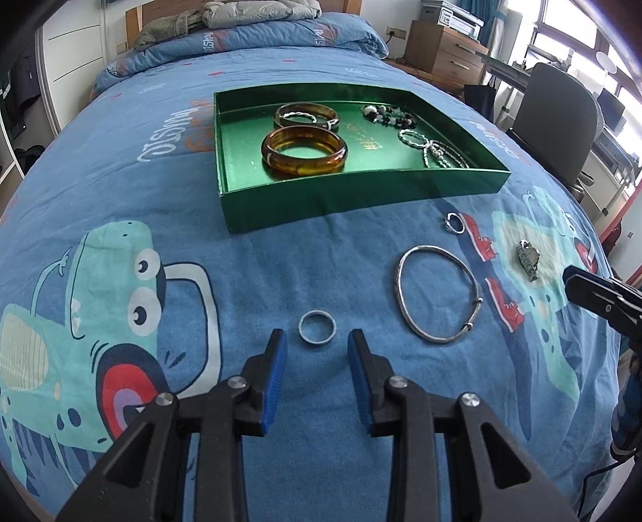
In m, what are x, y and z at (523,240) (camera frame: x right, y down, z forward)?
(0.218, -0.032, 0.192)

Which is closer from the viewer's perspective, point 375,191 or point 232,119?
point 375,191

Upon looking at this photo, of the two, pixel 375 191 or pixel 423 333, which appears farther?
pixel 375 191

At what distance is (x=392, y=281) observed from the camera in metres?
0.15

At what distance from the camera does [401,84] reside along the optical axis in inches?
19.67

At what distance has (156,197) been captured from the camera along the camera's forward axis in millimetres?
171

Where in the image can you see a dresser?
(445,56)

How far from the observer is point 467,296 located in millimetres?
153

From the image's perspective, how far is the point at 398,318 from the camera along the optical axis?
0.466ft

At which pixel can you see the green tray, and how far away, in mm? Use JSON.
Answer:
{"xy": [361, 193], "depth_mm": 166}

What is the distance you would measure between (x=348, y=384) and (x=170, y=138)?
305 millimetres

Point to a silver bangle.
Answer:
(439, 299)

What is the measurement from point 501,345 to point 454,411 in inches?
4.42

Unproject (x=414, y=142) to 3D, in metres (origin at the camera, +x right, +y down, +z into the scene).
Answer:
(0.118, -0.157, 0.255)

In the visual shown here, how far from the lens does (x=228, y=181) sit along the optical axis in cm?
18.3

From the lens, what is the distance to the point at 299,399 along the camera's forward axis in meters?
0.12

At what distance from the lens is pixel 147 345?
11.7cm

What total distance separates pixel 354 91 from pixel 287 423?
390 mm

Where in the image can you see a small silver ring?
[317,328]

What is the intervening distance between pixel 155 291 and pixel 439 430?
0.551 feet

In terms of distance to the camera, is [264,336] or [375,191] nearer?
[264,336]

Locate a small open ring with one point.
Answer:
(454, 222)
